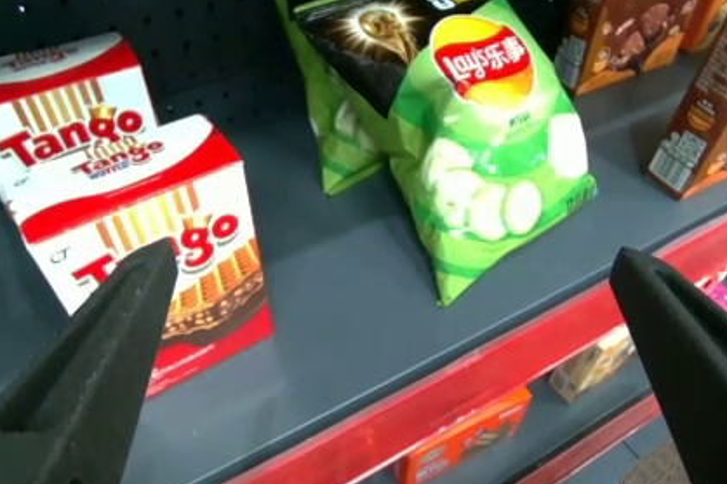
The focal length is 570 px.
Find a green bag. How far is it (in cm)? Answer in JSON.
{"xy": [458, 96], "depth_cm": 34.5}
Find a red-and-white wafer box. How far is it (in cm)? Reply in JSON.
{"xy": [49, 103], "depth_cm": 31.0}
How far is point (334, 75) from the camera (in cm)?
41.8
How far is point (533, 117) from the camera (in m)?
0.363
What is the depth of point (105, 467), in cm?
8.8
